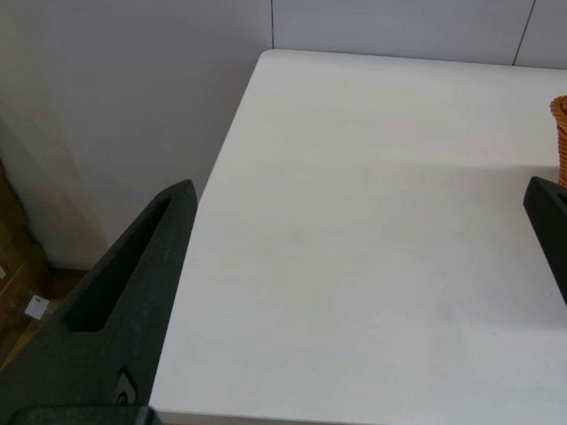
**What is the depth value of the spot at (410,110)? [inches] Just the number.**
22.6

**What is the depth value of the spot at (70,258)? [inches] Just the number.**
49.3

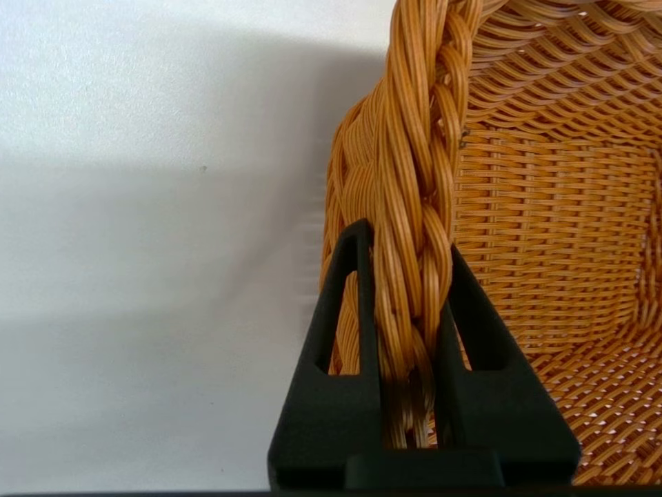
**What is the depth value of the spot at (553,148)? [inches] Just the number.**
7.9

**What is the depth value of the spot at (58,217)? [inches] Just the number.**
6.1

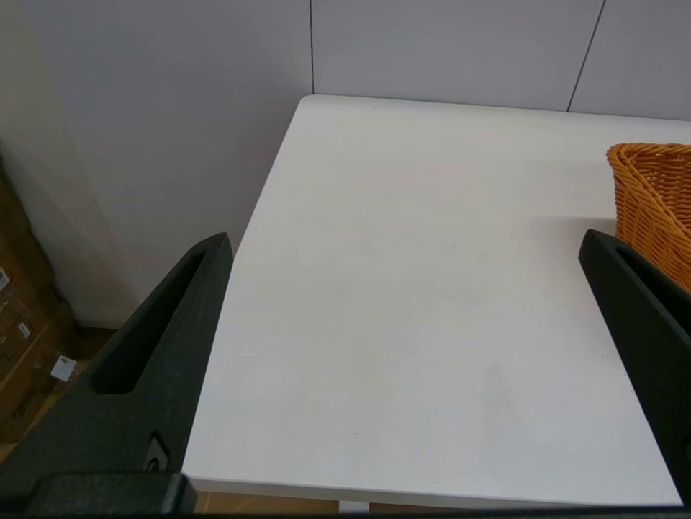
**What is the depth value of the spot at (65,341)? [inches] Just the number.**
47.2

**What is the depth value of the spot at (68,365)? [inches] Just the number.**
46.5

